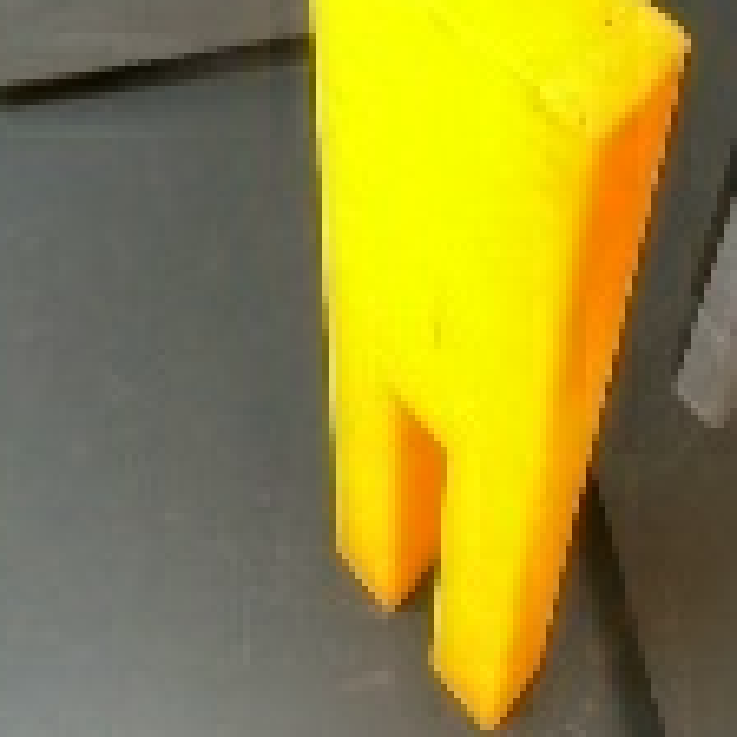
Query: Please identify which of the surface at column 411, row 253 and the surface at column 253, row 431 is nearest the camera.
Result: The surface at column 411, row 253
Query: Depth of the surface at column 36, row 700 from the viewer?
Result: About 25.0 centimeters
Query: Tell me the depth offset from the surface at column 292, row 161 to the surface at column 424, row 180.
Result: About -17.1 centimeters
